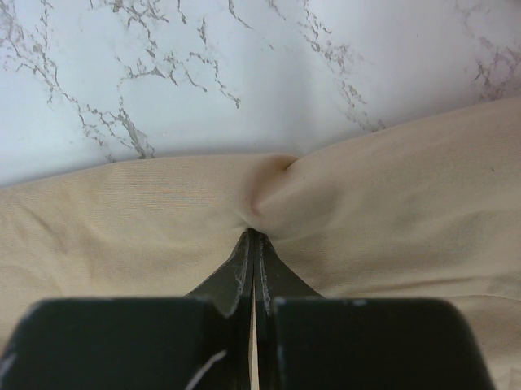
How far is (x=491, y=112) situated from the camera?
124mm

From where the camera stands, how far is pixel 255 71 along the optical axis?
5.52 inches

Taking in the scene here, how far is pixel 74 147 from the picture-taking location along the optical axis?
15.4 cm

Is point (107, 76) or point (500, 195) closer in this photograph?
point (500, 195)

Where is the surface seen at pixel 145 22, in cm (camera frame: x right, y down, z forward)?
(-5.1, -7.7, 14.0)

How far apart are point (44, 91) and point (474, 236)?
0.205 meters

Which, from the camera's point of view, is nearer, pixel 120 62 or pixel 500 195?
pixel 500 195

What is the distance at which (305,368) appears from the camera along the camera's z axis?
30mm

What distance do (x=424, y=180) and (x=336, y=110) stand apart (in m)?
0.047

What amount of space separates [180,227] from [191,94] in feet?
0.200

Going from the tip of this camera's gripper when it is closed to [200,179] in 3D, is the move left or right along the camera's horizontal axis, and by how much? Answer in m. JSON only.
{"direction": "left", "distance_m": 0.023}

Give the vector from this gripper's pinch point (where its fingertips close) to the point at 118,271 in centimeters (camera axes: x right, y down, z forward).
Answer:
(-6.8, 1.7, 0.8)

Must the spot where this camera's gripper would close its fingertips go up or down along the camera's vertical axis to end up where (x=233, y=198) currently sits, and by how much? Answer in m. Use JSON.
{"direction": "up", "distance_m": 0.020}

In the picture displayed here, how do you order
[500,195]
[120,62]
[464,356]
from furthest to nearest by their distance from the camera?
[120,62] → [500,195] → [464,356]

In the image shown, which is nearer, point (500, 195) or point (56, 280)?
point (500, 195)

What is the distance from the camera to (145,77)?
145 mm

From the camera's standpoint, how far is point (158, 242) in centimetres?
15.1

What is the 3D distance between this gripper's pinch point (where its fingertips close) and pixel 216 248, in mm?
19

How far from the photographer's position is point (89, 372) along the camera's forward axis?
0.030m

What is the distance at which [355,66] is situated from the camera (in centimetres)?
13.6

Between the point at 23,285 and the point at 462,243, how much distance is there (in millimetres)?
212

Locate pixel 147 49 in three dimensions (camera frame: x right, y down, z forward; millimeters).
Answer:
(-50, -66, 142)

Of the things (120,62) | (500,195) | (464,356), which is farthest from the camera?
(120,62)

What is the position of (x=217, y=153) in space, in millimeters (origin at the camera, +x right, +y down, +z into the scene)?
(-19, -20, 148)

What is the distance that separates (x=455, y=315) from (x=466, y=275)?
12.8 cm

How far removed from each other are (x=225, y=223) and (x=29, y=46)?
0.403 feet

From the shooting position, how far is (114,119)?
14.9 cm
